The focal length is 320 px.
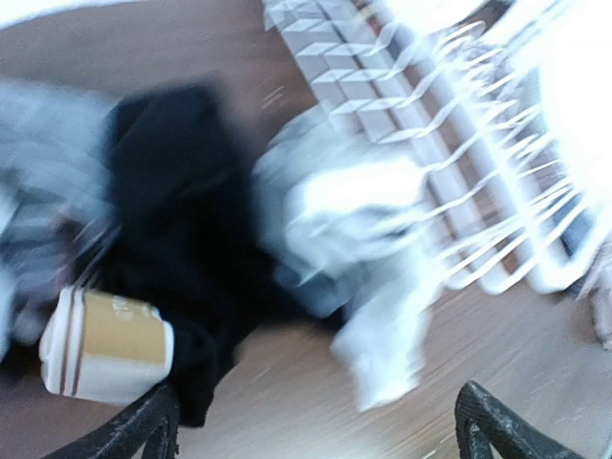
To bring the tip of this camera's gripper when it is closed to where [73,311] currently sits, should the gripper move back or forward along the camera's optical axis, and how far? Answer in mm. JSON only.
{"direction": "back", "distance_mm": 20}

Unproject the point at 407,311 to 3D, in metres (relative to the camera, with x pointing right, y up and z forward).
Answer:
(0.039, -0.031, 0.130)

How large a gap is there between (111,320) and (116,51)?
21.2cm

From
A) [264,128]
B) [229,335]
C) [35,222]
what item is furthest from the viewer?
[264,128]

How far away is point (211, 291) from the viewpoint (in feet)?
0.459

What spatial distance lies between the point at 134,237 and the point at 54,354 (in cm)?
6.5

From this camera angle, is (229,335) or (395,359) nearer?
(395,359)

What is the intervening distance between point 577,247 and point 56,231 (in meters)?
0.376

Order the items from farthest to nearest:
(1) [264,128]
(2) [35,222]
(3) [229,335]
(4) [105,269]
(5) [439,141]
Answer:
(5) [439,141]
(1) [264,128]
(3) [229,335]
(4) [105,269]
(2) [35,222]

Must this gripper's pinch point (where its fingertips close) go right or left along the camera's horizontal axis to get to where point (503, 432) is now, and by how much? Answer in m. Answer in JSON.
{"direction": "right", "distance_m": 0.047}

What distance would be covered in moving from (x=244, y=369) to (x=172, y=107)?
13.5 cm

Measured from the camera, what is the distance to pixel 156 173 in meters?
0.123

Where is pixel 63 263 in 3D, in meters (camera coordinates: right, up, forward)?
(-0.108, -0.011, 0.109)

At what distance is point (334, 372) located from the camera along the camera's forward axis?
0.581 feet

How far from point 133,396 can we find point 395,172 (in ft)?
0.457

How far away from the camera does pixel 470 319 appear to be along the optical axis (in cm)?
22.9

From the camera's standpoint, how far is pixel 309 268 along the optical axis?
14.5 cm

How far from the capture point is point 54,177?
9.9 cm

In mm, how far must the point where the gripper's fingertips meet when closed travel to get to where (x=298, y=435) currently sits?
88

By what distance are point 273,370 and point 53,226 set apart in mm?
131

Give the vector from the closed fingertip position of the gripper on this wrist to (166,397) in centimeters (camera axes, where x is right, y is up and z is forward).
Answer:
(-4.7, 0.3, -0.9)

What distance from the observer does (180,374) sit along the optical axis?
94mm

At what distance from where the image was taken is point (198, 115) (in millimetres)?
130

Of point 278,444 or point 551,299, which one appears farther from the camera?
point 551,299

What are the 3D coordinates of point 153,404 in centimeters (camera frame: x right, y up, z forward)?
(-4.7, -4.8, 7.7)

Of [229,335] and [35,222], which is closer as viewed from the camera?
[35,222]

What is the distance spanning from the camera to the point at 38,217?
98 mm
